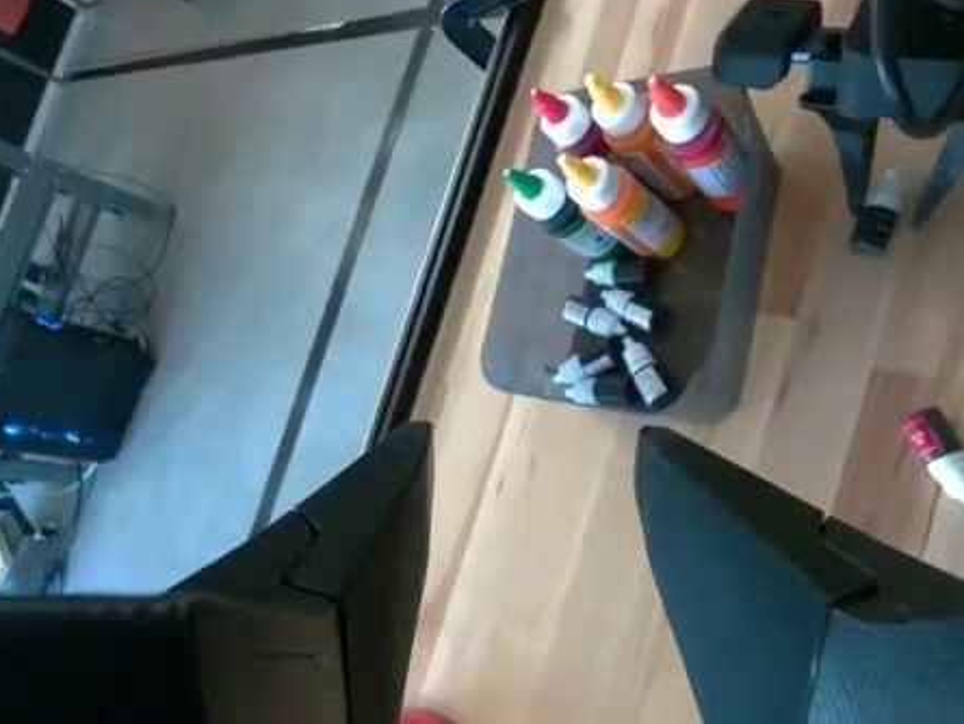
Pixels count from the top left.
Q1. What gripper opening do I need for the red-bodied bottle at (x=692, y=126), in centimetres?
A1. 3.2 centimetres

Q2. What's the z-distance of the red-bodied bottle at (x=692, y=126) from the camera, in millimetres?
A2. 366 millimetres

